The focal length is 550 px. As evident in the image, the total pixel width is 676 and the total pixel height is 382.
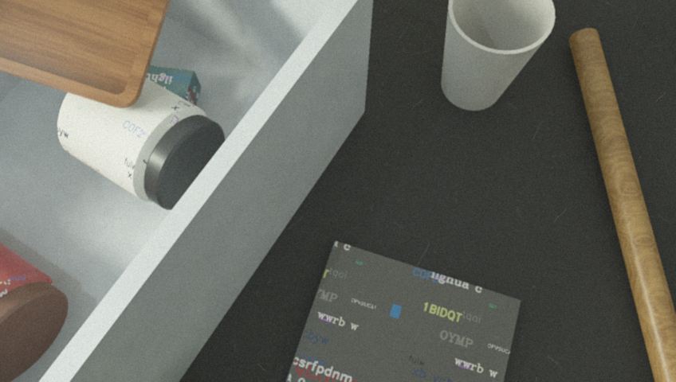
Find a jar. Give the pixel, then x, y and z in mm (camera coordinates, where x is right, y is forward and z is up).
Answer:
(142, 142), at (-131, 369, 33)

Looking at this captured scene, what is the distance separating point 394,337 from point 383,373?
0.028 m

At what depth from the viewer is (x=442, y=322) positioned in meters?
0.422

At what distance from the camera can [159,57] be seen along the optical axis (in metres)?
0.522

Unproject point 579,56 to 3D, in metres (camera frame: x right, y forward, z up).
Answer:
(0.219, 0.501, 0.122)

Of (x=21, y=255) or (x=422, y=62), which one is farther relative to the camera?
(x=422, y=62)

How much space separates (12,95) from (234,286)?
0.939 ft

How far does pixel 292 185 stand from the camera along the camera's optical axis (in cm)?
42.0

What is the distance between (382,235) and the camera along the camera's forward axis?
0.461 metres

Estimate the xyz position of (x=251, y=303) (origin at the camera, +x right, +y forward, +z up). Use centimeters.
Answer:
(-6.9, 44.1, -9.0)

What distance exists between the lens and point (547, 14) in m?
0.421

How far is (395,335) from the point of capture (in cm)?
41.9

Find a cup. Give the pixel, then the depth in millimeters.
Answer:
(494, 29), 480 millimeters

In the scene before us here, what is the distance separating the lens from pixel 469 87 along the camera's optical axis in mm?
463

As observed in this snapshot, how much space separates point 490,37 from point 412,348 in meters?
0.277

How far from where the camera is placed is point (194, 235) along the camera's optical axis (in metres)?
0.302

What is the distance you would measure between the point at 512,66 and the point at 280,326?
0.270 metres

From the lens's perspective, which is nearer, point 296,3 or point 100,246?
point 296,3

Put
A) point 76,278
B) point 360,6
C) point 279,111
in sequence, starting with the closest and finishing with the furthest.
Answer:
point 279,111 → point 360,6 → point 76,278
